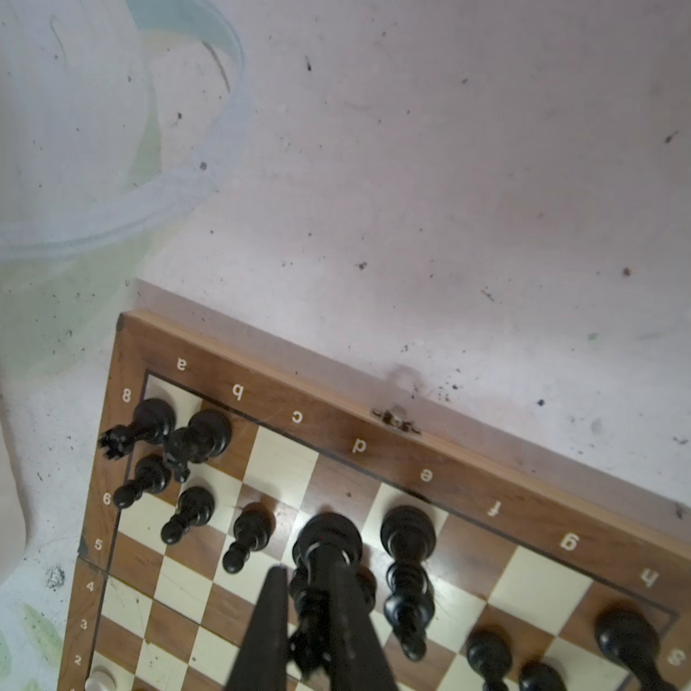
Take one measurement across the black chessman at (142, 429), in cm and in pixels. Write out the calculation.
True size ≈ 2.9 cm
Edge pixels: (109, 458), (170, 406)
Size in pixels = √((170 − 109)² + (458 − 406)²) = 80 px
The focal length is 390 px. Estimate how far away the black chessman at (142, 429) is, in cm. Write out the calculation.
Depth = focal length × true size ÷ size in pixels = 390 × 2.9 ÷ 80 = 14.1 cm
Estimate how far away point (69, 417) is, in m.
0.196
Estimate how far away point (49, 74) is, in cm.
15.9
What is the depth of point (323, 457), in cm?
14.8
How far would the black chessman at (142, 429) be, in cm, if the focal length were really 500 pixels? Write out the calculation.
Depth = focal length × true size ÷ size in pixels = 500 × 2.9 ÷ 80 = 18.1 cm
